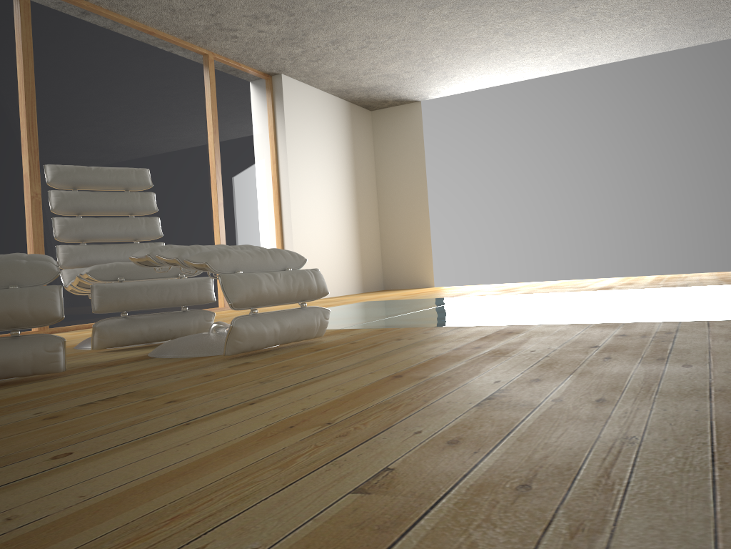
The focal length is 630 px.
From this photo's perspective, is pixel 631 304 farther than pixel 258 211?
No

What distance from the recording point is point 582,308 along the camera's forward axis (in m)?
3.32

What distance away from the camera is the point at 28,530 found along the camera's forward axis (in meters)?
0.74

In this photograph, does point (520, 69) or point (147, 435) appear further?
point (520, 69)

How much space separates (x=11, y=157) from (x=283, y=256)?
2625 millimetres

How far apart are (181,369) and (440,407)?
1105mm

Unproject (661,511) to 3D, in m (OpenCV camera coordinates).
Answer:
(0.31, 0.27, 0.67)

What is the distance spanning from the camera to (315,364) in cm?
195

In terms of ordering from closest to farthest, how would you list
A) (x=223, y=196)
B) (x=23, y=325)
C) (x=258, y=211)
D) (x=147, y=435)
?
(x=147, y=435), (x=23, y=325), (x=223, y=196), (x=258, y=211)

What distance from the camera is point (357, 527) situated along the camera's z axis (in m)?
0.68

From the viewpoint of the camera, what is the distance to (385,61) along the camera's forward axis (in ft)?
21.7

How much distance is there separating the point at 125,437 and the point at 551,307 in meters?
2.82

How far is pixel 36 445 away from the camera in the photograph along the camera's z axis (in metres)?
1.16

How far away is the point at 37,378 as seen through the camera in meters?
2.07

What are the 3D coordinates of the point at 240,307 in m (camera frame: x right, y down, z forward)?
(-0.44, 0.19, 2.26)

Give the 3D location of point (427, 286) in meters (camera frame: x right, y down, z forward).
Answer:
(0.81, 0.40, 8.30)

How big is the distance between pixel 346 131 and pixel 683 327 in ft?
20.4

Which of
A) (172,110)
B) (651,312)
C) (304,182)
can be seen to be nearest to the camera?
(651,312)

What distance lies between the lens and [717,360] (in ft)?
5.02

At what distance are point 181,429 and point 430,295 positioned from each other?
4916 mm

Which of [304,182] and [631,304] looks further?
[304,182]

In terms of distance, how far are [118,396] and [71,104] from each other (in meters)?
3.65

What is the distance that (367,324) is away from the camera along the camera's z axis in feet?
10.8
